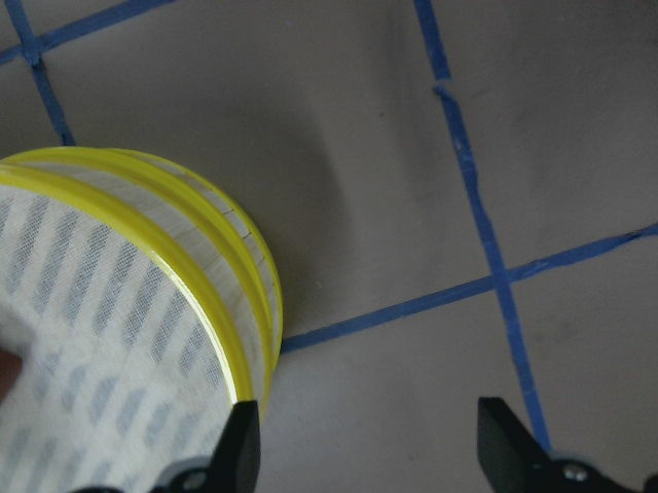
From the viewpoint of this photo, point (x=563, y=469) is 107 millimeters away.
From the viewpoint of this photo, point (x=471, y=345) is 328 millimeters away.
From the viewpoint of this photo, point (x=356, y=403) is 338 millimeters away.
From the viewpoint of this photo, point (x=535, y=294) is 318 millimeters away.
From the viewpoint of this photo, point (x=248, y=459) is 129 millimeters away.
From the viewpoint of this photo, point (x=552, y=148) is 301 millimeters away.
The segment joining point (x=552, y=148) and point (x=513, y=142) has a length of 25 millimeters.
